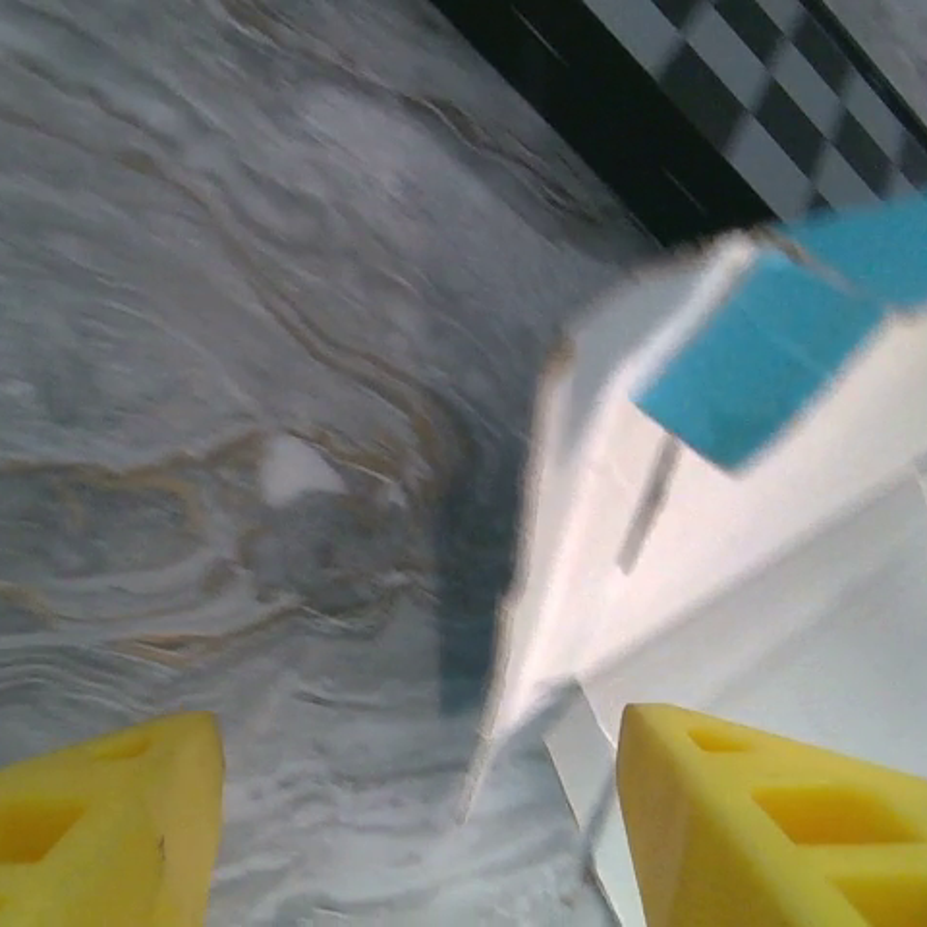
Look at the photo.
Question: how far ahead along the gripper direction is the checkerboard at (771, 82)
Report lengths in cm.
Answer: 29

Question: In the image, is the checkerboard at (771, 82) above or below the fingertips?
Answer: above

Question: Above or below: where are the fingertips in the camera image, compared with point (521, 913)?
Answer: above

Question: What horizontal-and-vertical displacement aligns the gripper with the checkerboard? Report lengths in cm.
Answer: right: 15 / up: 8

